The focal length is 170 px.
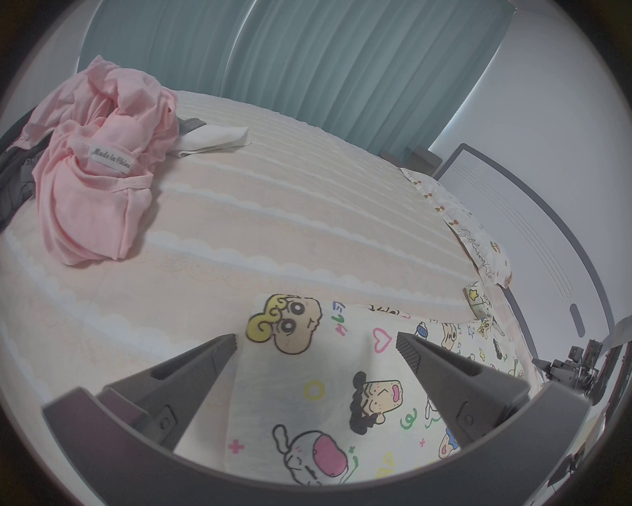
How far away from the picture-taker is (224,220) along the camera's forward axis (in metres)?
0.153

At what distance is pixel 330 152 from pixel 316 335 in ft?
1.805

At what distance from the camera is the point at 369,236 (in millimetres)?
245

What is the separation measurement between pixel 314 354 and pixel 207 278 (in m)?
0.091

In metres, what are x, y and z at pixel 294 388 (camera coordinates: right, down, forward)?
(-0.011, 0.075, 0.079)

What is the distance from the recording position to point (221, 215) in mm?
154

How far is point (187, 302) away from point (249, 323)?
0.158 feet

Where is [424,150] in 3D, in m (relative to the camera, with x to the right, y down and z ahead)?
(0.918, -0.860, 1.148)

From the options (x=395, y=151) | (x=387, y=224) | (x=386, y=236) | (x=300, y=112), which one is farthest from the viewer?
(x=395, y=151)

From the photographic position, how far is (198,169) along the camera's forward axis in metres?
0.186

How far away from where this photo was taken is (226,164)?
0.718 feet

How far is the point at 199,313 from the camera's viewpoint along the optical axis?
0.095 meters

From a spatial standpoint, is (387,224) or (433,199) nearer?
(387,224)

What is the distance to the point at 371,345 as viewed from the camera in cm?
12.2

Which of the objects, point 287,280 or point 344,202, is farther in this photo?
point 344,202

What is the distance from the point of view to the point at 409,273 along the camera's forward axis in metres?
0.227

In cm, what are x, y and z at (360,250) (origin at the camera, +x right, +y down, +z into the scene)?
(5.8, -0.3, 21.1)

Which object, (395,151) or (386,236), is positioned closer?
(386,236)

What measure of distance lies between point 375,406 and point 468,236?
2.201ft

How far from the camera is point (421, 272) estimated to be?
0.246 metres

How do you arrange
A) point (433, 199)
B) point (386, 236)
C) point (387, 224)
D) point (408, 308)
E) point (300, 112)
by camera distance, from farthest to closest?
1. point (300, 112)
2. point (433, 199)
3. point (387, 224)
4. point (386, 236)
5. point (408, 308)

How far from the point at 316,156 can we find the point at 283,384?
0.460 metres

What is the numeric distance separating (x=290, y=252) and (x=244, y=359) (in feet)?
0.326
